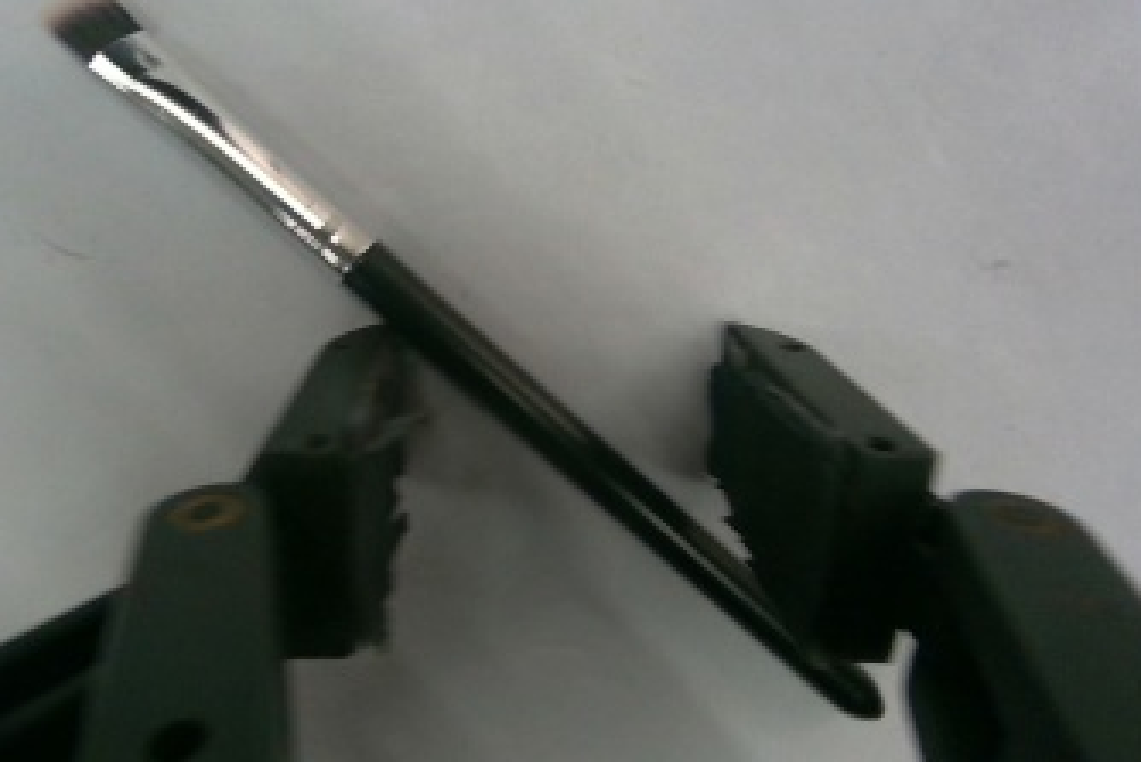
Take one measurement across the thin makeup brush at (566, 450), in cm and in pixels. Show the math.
Real size ≈ 14.6 cm
Edge pixels: (72, 7), (863, 716)
Size in pixels = √((863 − 72)² + (716 − 7)²) = 1062 px
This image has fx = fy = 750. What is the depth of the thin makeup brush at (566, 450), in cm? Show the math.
Distance = focal length × real size / size in pixels = 750 × 14.6 / 1062 = 10.3 cm
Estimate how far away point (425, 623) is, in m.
0.115
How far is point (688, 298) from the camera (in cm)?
10.3
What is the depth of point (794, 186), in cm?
9.9
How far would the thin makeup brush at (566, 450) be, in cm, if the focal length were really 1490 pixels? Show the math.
Distance = focal length × real size / size in pixels = 1490 × 14.6 / 1062 = 20.5 cm
